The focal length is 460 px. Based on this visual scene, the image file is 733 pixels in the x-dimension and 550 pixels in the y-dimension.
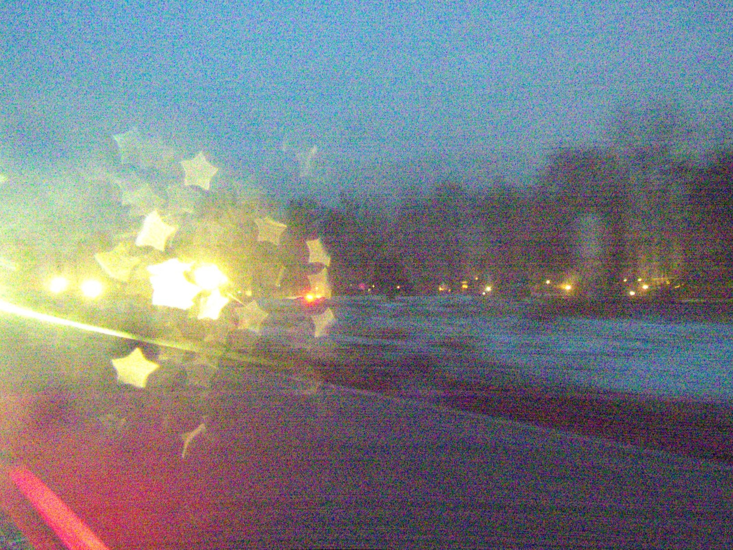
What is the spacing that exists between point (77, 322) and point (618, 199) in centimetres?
2840

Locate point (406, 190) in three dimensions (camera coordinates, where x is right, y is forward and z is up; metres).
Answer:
(5.86, 67.73, 12.03)

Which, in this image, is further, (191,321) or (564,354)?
(191,321)

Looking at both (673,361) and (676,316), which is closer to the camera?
(673,361)

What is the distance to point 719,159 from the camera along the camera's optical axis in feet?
73.7

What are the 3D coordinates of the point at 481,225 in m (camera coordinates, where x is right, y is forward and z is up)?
(15.95, 64.27, 6.63)

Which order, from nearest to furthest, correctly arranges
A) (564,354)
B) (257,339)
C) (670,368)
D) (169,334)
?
(670,368) → (564,354) → (257,339) → (169,334)

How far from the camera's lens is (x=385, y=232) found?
79540 millimetres

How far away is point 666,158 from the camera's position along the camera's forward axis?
88.2 ft

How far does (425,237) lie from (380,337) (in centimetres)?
5772

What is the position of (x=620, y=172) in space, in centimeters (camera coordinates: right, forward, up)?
(1452, 2692, 572)

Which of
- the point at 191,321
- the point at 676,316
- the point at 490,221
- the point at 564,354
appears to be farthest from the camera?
the point at 490,221

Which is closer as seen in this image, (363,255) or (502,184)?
(502,184)

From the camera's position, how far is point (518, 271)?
61.0m

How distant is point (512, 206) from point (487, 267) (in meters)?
29.7

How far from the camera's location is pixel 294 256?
7810 centimetres

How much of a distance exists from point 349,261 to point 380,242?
20.4ft

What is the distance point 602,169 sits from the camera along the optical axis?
28.2 m

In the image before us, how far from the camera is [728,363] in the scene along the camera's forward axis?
258 inches

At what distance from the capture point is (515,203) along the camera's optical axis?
192 feet

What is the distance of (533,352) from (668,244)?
24.7 meters

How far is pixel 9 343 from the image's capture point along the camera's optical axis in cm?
1087

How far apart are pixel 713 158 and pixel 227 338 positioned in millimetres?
24172
